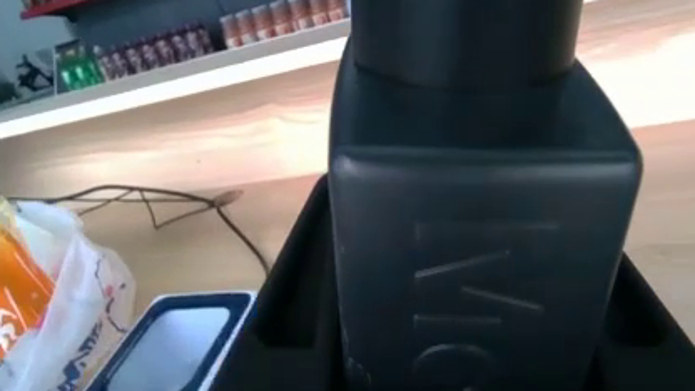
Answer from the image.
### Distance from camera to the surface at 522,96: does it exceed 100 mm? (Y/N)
N

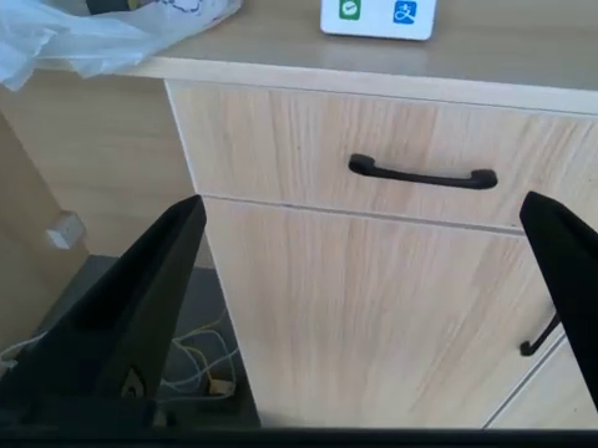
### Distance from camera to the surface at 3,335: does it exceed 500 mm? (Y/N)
Y

